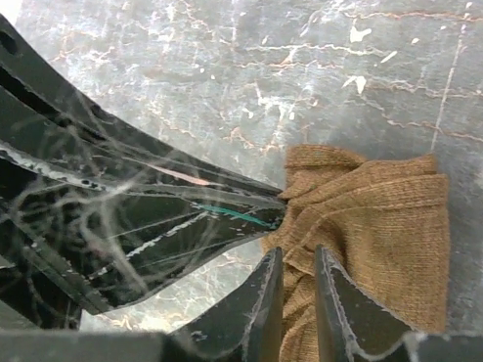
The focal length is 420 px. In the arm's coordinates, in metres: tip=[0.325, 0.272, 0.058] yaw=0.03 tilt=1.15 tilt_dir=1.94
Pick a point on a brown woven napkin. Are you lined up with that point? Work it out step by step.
Brown woven napkin: pixel (367, 205)
Going straight down, the gripper lands at: (359, 260)
Gap right in the picture ~ 0.009 m
Gap up in the picture ~ 0.023 m
Picture right, in the arm's axes = (cos(yaw), sin(yaw)) = (cos(0.03), sin(0.03)) = (1.000, 0.030)
Picture up, in the arm's axes = (-sin(yaw), cos(yaw)) = (-0.030, 1.000)
Move = gap right * picture right + gap up * picture up = 0.009 * (1.000, 0.030) + 0.023 * (-0.030, 1.000) = (0.008, 0.023) m
New position = tip + move = (0.325, 0.272) + (0.008, 0.023) = (0.333, 0.295) m
Length of the move = sqrt(0.008**2 + 0.023**2) = 0.024 m
Lined up (within 0.02 m)? 0.024 >= 0.02, so no
